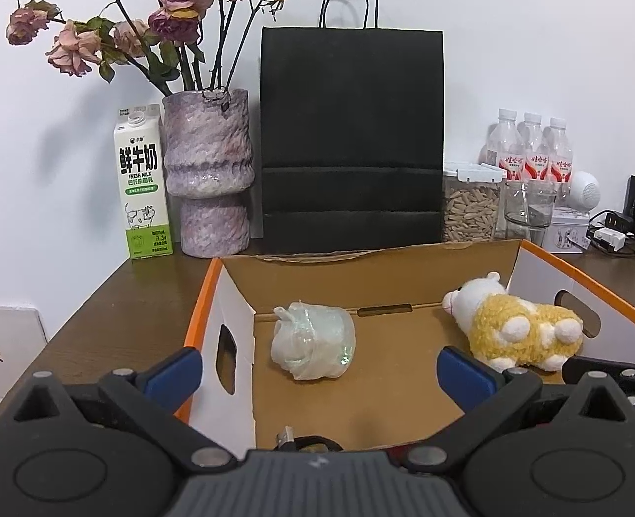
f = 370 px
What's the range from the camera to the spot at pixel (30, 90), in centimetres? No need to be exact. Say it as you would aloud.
Fifty centimetres
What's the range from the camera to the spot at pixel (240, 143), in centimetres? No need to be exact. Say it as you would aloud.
Forty-eight centimetres
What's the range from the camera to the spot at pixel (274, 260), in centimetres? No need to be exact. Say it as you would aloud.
Thirty-four centimetres
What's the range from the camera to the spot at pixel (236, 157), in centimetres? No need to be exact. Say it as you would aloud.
Forty-eight centimetres
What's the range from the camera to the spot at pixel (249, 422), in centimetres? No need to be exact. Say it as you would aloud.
Twenty-two centimetres
